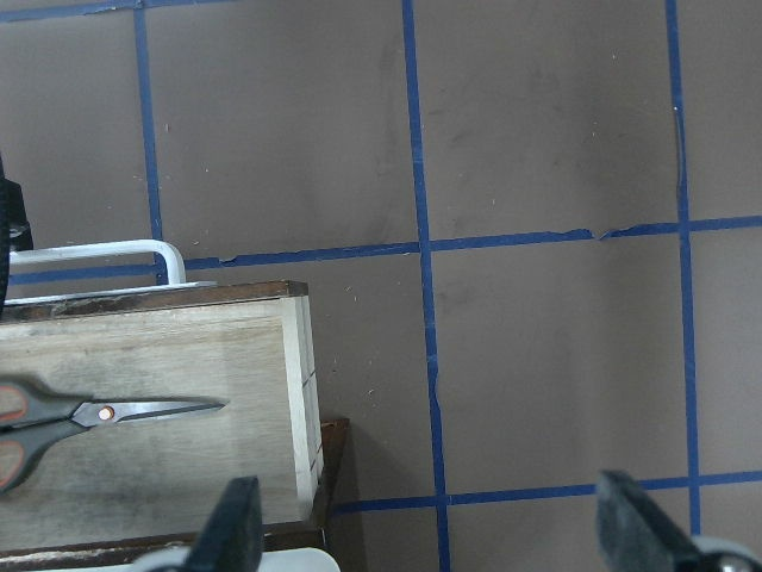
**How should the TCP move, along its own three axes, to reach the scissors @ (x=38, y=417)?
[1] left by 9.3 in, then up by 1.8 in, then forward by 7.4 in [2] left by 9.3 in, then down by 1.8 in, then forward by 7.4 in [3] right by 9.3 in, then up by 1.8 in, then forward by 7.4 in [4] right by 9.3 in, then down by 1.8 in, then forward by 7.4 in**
2

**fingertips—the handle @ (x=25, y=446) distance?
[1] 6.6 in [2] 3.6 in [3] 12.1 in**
3

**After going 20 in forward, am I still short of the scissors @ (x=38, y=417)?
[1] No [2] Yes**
1

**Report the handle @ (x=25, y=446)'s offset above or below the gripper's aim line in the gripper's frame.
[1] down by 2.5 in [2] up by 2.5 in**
1

